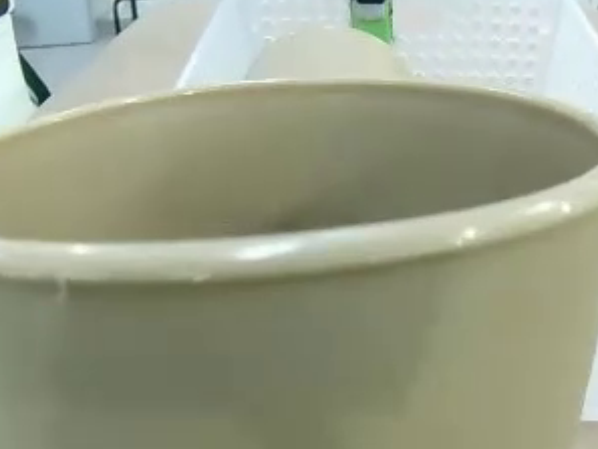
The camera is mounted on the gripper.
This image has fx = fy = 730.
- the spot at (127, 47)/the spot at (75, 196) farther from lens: The spot at (127, 47).
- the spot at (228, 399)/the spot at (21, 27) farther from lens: The spot at (21, 27).
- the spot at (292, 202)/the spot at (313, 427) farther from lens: The spot at (292, 202).
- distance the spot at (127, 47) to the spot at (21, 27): 341.0 cm.
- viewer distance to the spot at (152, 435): 5.5 cm.
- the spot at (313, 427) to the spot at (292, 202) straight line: 7.3 cm.
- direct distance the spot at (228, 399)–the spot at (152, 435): 0.7 cm.
